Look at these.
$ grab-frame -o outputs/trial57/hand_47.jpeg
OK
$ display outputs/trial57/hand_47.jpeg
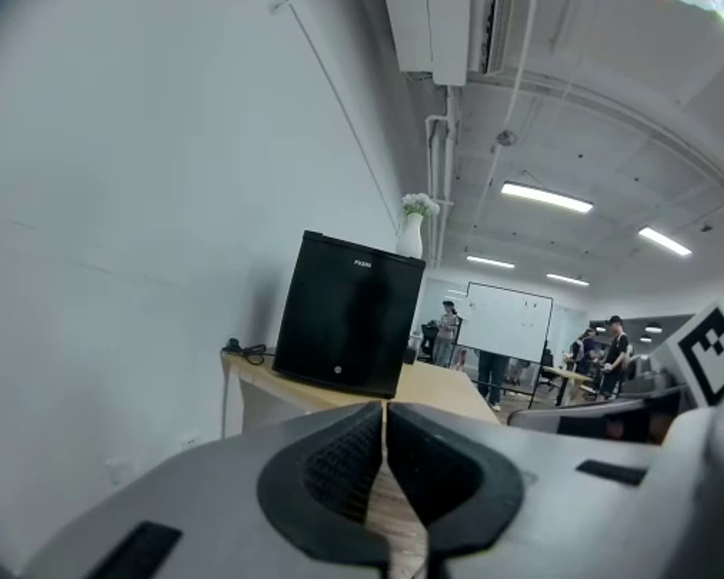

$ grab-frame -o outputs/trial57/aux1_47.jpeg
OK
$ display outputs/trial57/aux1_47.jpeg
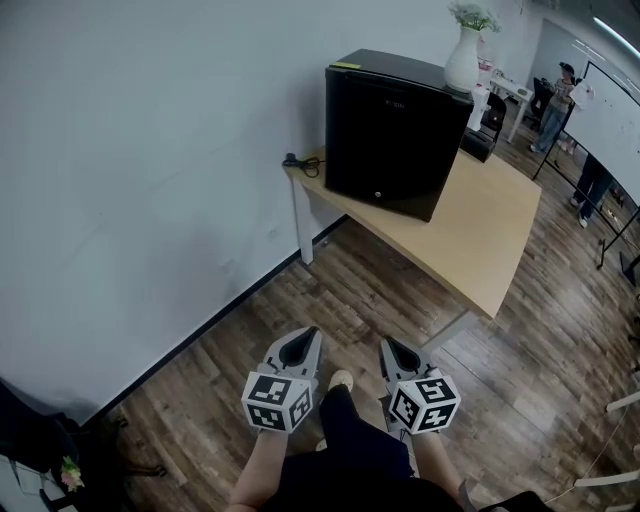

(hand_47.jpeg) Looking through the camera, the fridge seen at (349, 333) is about 0.68 m away.
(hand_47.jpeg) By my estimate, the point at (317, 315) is 0.67 m from the camera.
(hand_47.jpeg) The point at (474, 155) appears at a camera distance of 2.80 m.
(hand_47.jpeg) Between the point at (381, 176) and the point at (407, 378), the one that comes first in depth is the point at (407, 378).
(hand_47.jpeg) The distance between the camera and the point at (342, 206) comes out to 1.41 m.
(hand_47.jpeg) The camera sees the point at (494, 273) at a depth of 4.58 m.
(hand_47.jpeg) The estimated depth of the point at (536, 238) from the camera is 4.27 m.
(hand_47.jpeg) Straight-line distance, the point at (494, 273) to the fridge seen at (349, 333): 5.07 m.
